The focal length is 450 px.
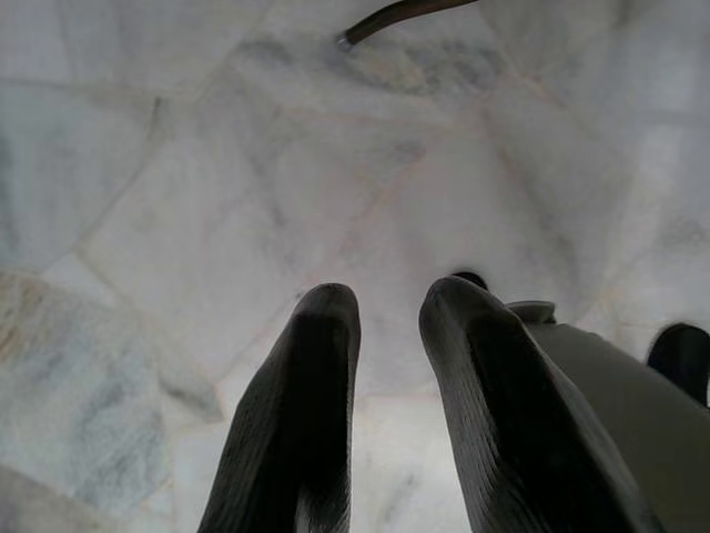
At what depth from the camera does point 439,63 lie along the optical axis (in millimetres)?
652

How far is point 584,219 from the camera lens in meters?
0.63

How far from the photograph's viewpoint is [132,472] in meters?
0.73

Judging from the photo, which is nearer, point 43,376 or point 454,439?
point 454,439

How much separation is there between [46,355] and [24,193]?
0.28 metres

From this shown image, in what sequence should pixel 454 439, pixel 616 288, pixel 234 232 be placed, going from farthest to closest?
1. pixel 234 232
2. pixel 616 288
3. pixel 454 439

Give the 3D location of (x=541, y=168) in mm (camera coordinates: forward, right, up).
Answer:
(635, 258, 136)

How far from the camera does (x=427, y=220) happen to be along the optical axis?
0.65m

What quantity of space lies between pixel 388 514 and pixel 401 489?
0.145 ft

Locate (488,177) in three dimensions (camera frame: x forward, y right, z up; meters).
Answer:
(0.642, 0.185, 0.125)

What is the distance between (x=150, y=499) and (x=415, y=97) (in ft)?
2.47

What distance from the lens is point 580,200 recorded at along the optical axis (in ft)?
2.06

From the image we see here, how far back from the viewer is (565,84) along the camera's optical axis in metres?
0.63

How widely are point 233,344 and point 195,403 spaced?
11.5 cm

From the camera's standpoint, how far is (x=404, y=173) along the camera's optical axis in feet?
2.15

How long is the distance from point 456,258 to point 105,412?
2.014 ft

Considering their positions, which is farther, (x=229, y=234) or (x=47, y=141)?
(x=47, y=141)

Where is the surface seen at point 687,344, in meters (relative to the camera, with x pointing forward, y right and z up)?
(0.607, 0.444, -0.108)

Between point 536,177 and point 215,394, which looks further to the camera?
point 215,394

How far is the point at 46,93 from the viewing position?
795 mm

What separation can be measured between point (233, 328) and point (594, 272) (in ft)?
1.74

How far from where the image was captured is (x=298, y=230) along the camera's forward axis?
26.69 inches

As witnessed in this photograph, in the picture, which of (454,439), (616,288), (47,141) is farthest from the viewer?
(47,141)
